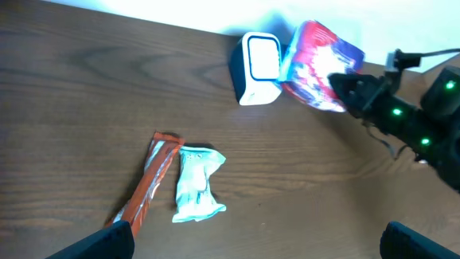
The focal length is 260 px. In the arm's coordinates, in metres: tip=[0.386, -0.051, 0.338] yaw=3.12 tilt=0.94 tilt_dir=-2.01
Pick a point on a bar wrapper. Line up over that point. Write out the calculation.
Bar wrapper: at (321, 55)
Where the gripper would land: (141, 242)
Error right in the image ≈ 0.219 m
Error up in the image ≈ 0.301 m
Image right, in the arm's axes = (cos(yaw), sin(yaw)) = (cos(3.12), sin(3.12)) = (-1.000, 0.022)
Image up, in the arm's axes = (-sin(yaw), cos(yaw)) = (-0.022, -1.000)
Move = error right * image right + error up * image up = 0.219 * (-1.000, 0.022) + 0.301 * (-0.022, -1.000) = (-0.226, -0.296) m
Target = tip + move = (0.386, -0.051) + (-0.226, -0.296) = (0.160, -0.347) m
Distance to move = sqrt((-0.226)^2 + (-0.296)^2) = 0.372 m
Lined up already (within 0.02 m)? 0.372 >= 0.02, so no
